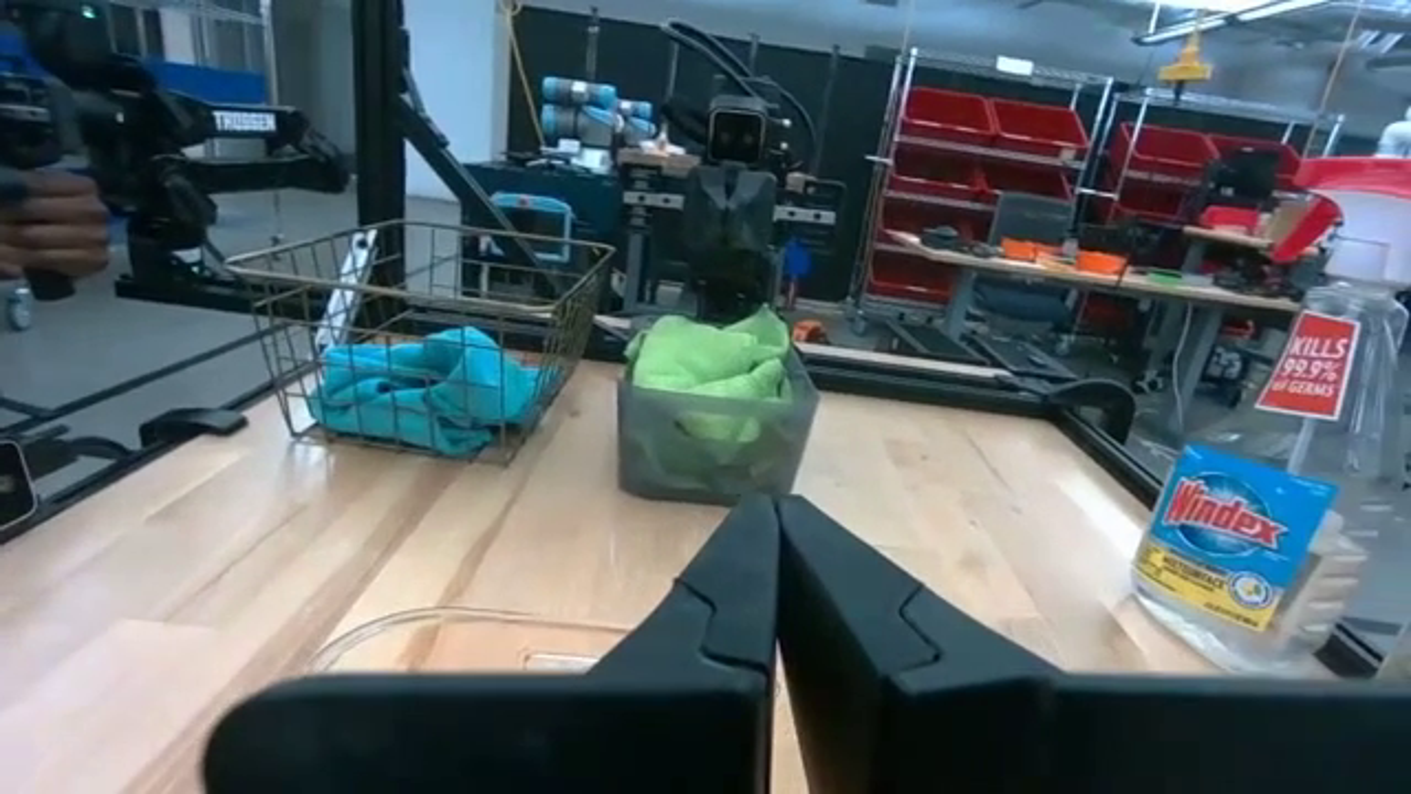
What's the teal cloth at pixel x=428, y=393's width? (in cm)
8.0

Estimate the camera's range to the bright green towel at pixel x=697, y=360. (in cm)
53.0

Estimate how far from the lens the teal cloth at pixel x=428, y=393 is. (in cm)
48.9

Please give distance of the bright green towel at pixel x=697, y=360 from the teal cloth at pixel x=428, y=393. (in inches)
7.5

